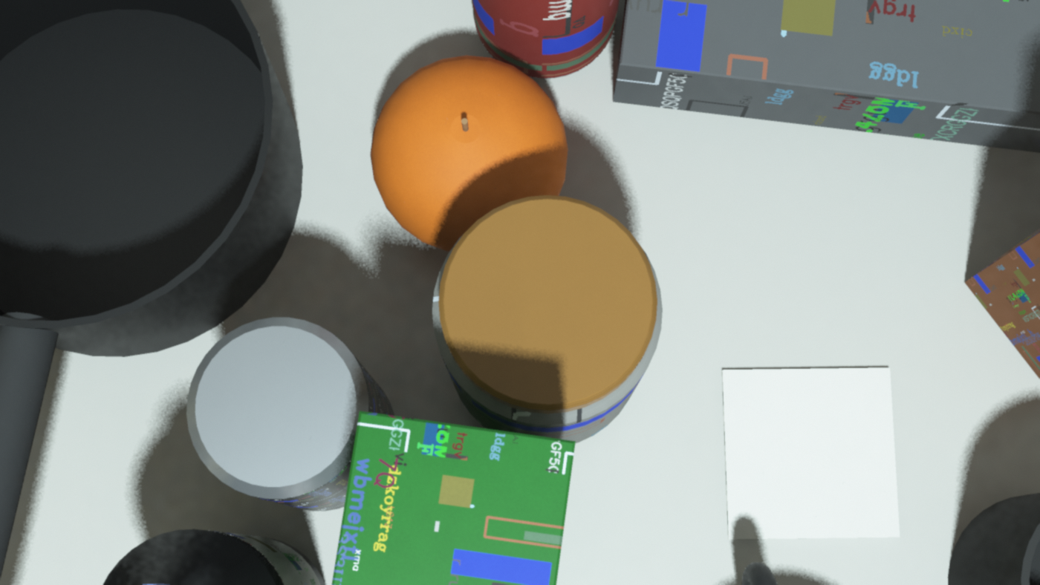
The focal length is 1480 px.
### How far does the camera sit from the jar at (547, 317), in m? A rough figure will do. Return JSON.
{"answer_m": 0.52}

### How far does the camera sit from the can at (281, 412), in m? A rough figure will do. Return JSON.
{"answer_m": 0.53}

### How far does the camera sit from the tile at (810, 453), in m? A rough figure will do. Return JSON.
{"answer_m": 0.64}

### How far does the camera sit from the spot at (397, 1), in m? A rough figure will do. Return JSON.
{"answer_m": 0.69}

